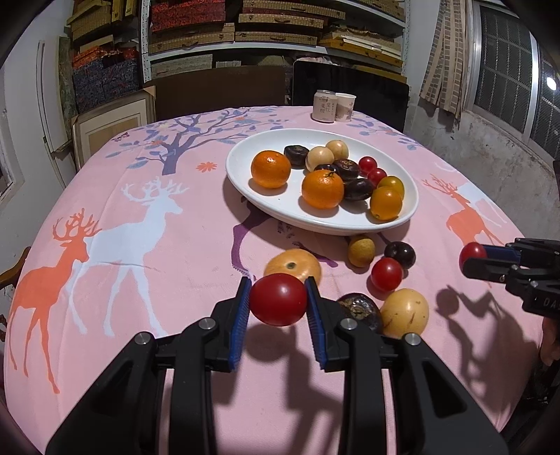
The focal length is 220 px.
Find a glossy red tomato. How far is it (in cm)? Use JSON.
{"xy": [279, 296], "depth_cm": 10.3}
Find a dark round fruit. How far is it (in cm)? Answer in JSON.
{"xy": [401, 251], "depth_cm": 17.3}
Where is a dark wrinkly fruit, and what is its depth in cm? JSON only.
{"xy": [358, 307], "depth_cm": 13.9}
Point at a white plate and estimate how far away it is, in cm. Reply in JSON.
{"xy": [273, 139], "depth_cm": 33.5}
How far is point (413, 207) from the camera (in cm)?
20.8
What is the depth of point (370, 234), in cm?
22.0
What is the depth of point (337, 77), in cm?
111.0
